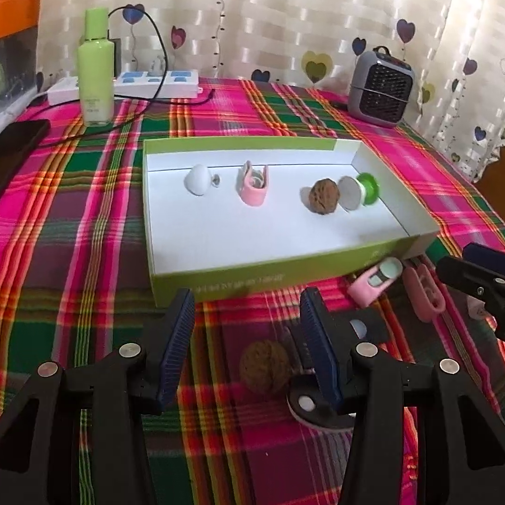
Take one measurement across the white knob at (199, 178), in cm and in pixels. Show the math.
Real size ≈ 2.6 cm
Endpoints: (191, 192), (207, 166)
Size in pixels = sqrt((207 - 191)^2 + (192 - 166)^2) = 31 px
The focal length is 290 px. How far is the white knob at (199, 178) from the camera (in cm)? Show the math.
Distance = focal length * real size / size in pixels = 290 * 2.6 / 31 = 24.3 cm
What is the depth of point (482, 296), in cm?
12.0
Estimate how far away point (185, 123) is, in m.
0.340
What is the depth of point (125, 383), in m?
0.062
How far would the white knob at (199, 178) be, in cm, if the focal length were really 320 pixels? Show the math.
Distance = focal length * real size / size in pixels = 320 * 2.6 / 31 = 26.8 cm
